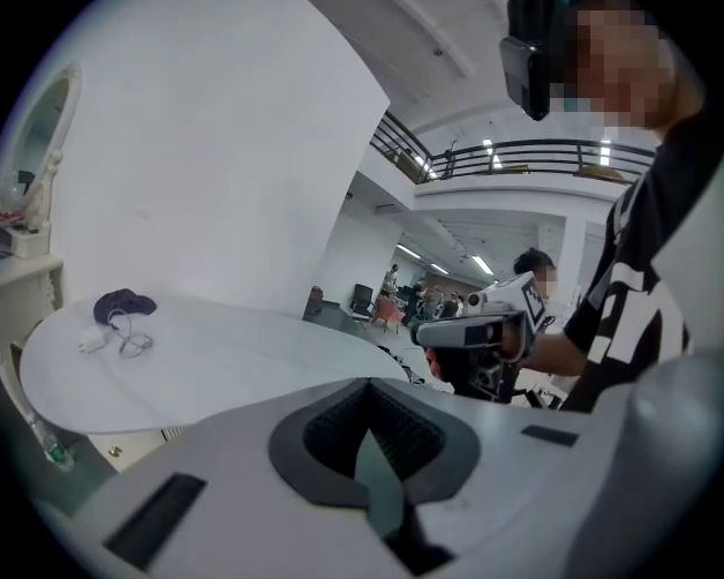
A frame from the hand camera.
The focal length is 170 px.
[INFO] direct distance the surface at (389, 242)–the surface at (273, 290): 332.3 cm.
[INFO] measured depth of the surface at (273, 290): 72.9 cm.
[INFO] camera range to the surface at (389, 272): 394.6 cm.
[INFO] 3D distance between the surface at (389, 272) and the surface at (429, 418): 395.2 cm.
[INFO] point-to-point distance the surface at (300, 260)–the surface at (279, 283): 13.9 cm.
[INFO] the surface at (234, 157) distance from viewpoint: 48.2 cm.
